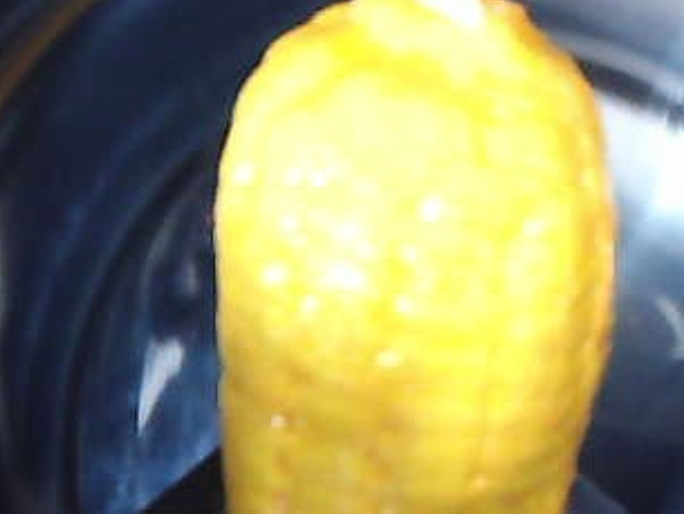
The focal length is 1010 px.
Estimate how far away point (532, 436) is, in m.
0.09
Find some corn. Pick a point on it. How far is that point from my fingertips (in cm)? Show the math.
Where the fingertips would meet: pixel (396, 467), depth ≈ 13.4 cm
Corn: pixel (416, 225), depth ≈ 7.7 cm
Forward = object depth − fingertip depth = 7.7 − 13.4 = -5.7 cm
Right of the fingertips ≈ 0.2 cm
Down from the fingertips ≈ -3.0 cm
Straight-line distance = √(forward² + right² + down²) = √((-5.7)² + 0.2² + (-3.0)²) = 6.4 cm
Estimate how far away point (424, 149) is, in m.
0.08
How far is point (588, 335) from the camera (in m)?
0.09
